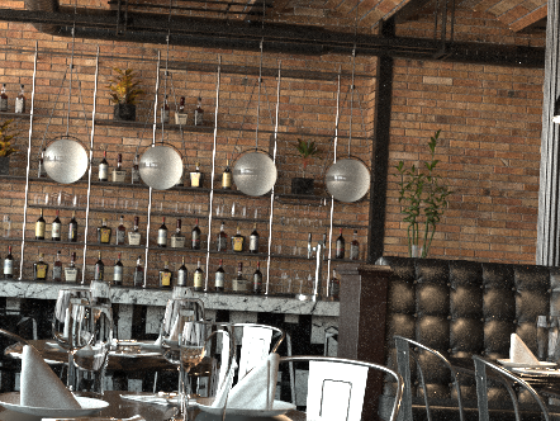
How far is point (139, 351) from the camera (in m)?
3.933
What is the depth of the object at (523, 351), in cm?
456.3
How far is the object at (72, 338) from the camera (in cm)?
248.8
